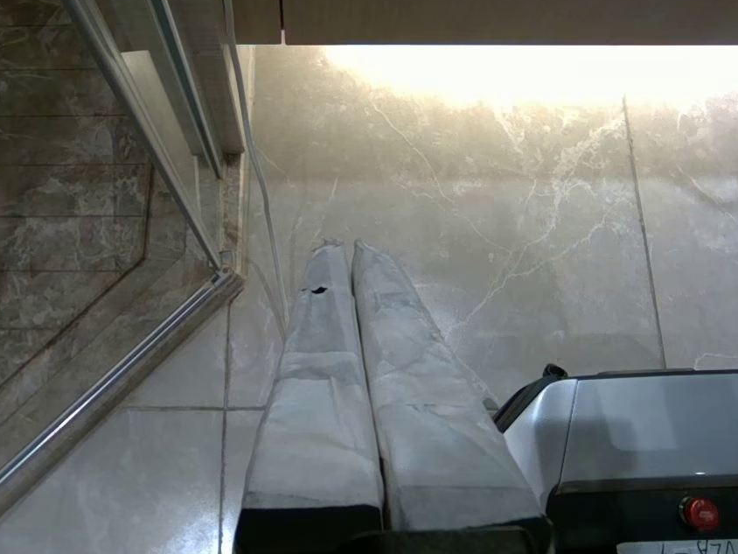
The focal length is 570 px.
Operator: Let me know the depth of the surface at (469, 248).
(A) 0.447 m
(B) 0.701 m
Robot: (B)
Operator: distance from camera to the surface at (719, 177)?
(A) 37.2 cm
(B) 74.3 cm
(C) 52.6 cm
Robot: (B)
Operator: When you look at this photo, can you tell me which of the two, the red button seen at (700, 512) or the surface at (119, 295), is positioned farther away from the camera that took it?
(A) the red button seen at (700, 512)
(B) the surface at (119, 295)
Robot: (B)
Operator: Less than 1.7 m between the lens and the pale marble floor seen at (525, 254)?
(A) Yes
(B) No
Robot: (A)
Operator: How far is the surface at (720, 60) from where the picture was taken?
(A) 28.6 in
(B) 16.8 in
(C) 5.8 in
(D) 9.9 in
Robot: (A)
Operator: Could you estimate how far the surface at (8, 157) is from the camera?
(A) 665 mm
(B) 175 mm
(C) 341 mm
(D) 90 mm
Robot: (A)
